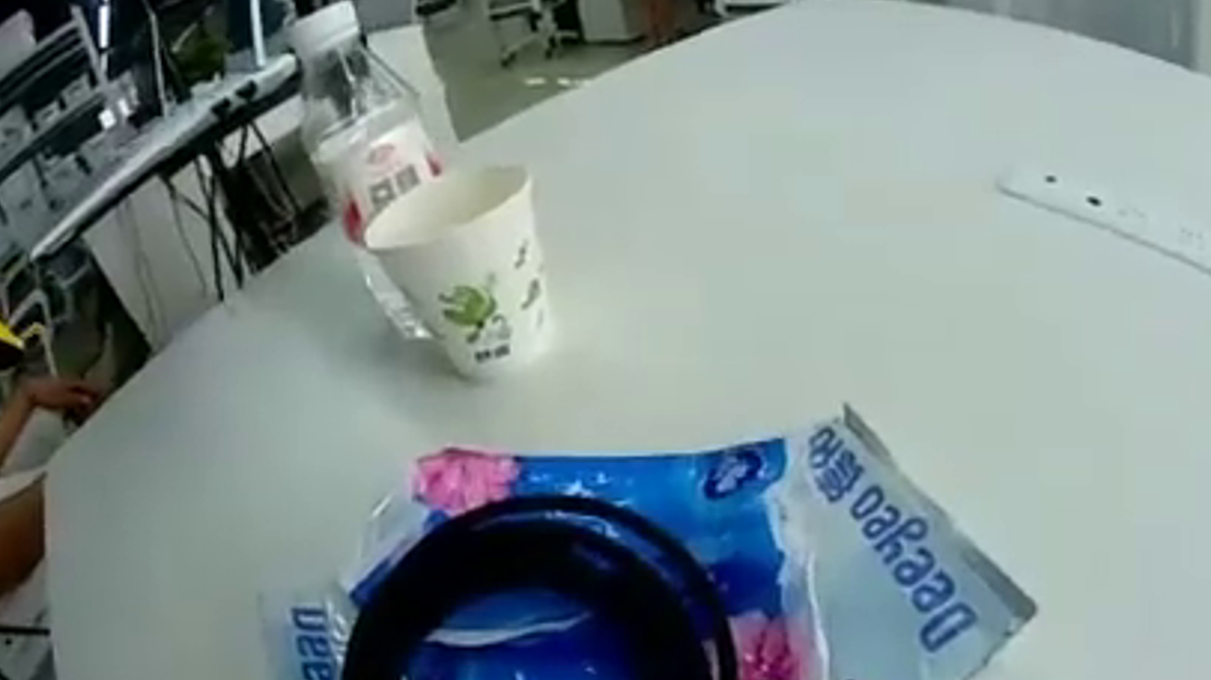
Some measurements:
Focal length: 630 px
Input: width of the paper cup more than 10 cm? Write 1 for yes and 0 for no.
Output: 0
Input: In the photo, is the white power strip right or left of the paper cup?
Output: right
